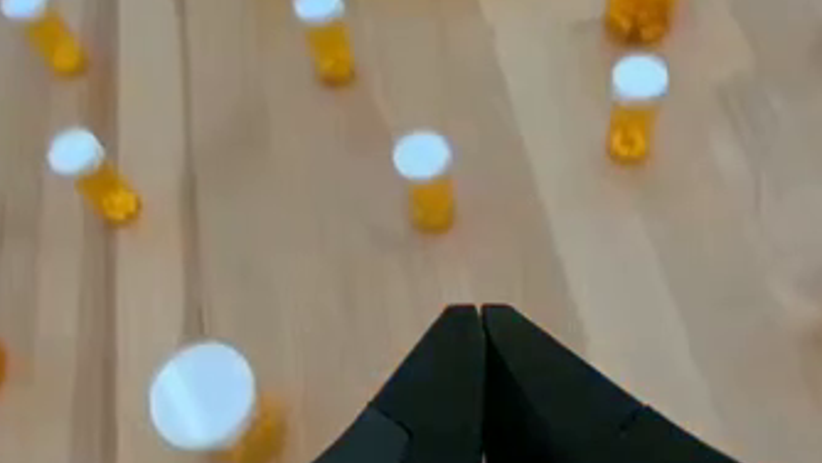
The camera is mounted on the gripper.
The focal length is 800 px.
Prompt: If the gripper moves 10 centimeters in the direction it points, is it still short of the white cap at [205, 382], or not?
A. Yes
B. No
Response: A.

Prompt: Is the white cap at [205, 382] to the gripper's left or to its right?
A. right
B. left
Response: B.

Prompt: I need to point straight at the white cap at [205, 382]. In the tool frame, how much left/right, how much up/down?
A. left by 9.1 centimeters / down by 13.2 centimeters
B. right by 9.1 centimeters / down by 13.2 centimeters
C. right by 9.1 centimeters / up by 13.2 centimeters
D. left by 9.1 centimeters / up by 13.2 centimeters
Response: A.

